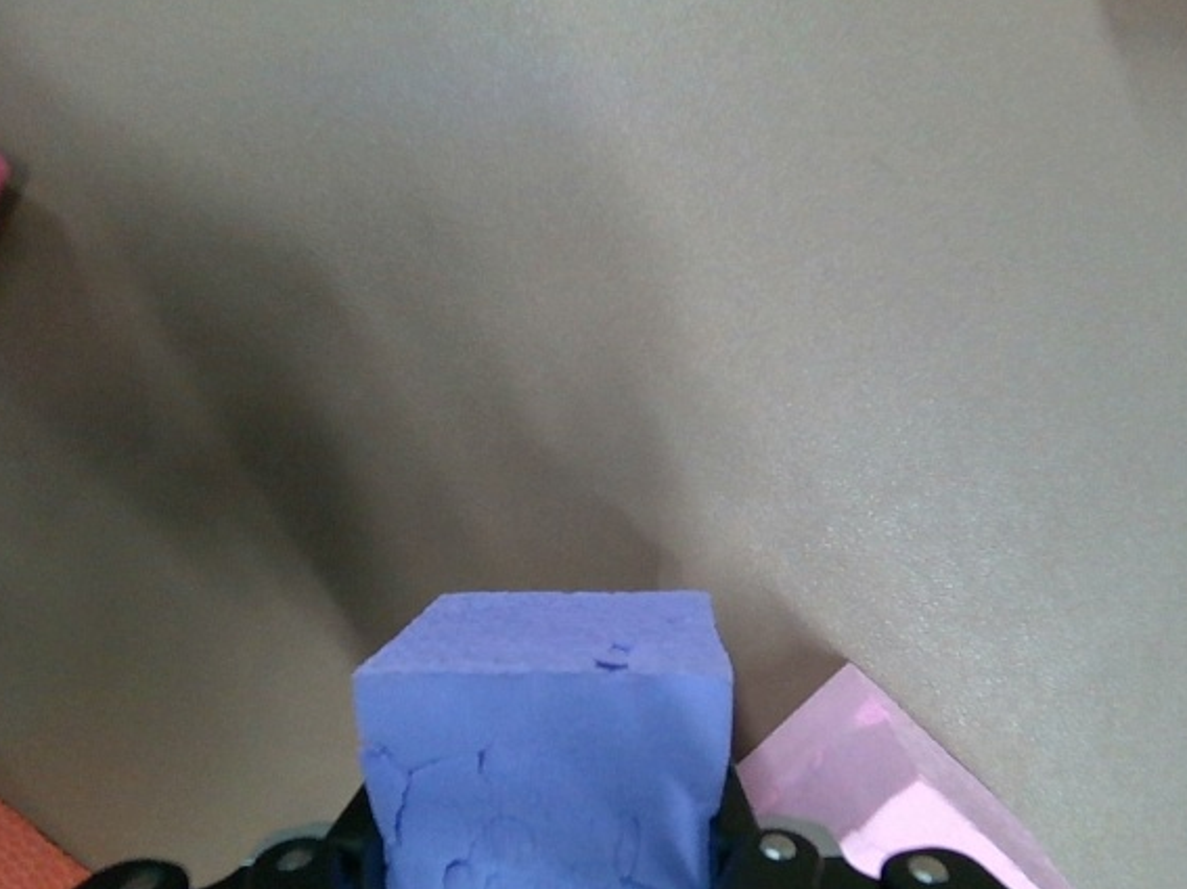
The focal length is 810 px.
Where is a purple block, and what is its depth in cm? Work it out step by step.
Position in the image: (545, 733)
Edge pixels: (367, 783), (721, 783)
Size in the image = 721 - 367 = 354 px
Actual size ~ 5.3 cm
Depth = focal length * actual size / size in the image = 810 * 5.3 / 354 = 12.1 cm
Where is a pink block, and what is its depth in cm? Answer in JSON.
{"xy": [850, 766], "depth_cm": 16.2}
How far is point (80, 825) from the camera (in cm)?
22.3
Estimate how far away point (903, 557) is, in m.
0.195
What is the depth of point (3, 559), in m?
0.215
